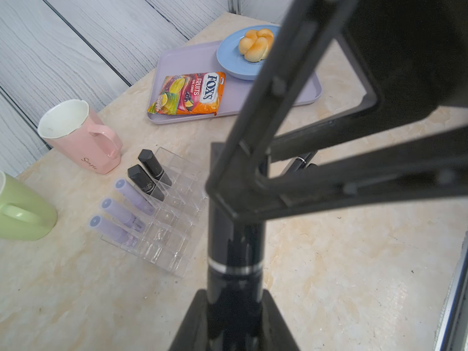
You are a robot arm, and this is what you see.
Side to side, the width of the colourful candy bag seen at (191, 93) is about 0.131 meters.
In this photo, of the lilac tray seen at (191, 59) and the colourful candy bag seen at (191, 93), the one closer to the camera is the colourful candy bag.
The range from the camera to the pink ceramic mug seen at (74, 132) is 0.302 meters.
